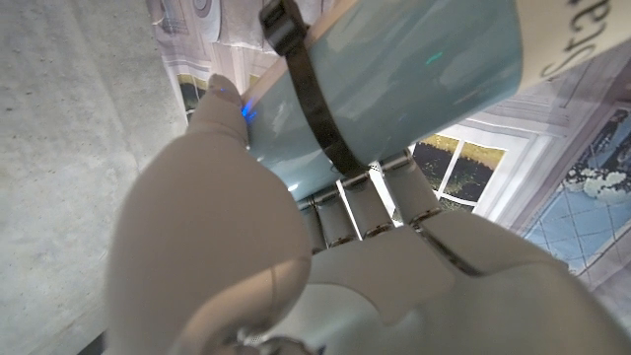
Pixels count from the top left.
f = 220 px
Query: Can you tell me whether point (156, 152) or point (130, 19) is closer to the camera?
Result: Point (130, 19).
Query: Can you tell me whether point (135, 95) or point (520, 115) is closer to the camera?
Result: Point (520, 115).
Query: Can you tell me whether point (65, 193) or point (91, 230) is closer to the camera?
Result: Point (65, 193).
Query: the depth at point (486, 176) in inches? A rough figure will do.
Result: 18in.
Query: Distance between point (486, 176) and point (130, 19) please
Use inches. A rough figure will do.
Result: 43in.
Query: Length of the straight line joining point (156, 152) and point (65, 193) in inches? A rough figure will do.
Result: 12in.
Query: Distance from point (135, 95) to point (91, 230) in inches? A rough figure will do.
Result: 20in.
